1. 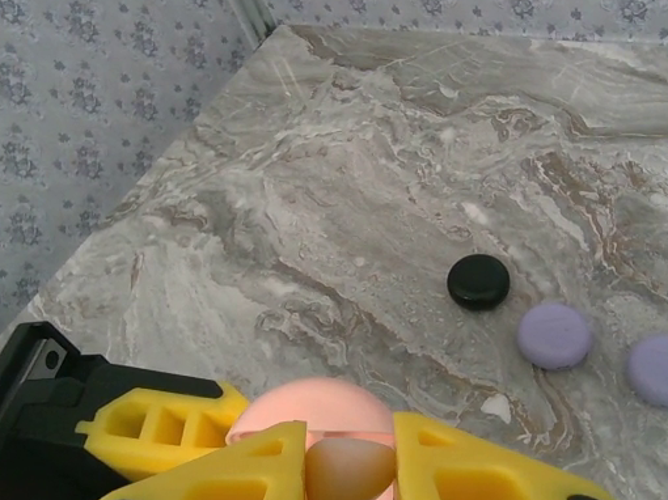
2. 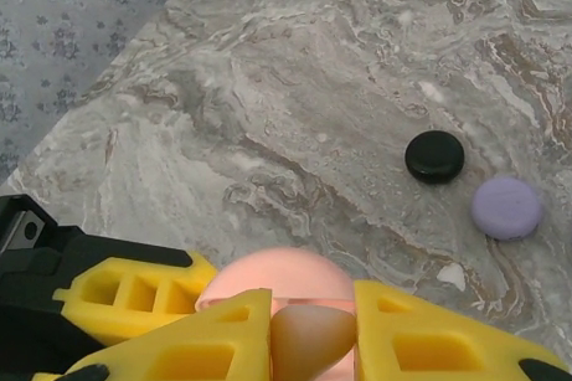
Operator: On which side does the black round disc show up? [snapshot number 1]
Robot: right
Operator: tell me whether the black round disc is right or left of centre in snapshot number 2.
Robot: right
